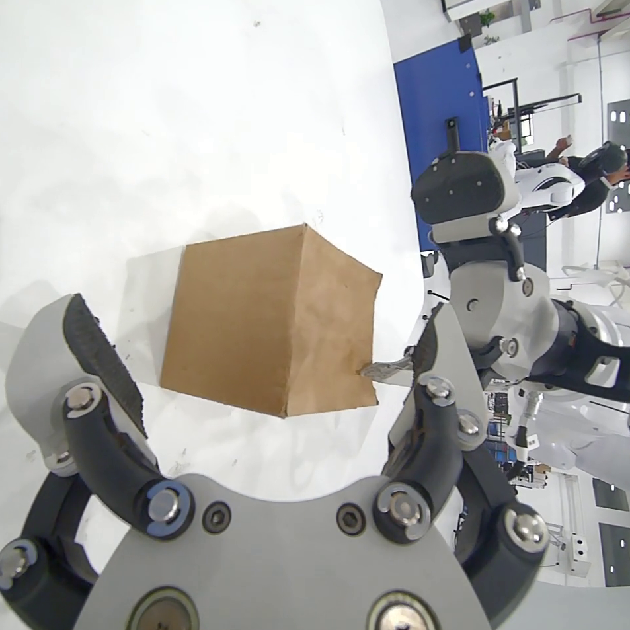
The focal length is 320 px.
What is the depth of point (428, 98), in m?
0.593
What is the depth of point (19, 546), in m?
0.061
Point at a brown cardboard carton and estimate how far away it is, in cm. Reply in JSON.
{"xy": [271, 322], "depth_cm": 13.1}
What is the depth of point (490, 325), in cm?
18.1
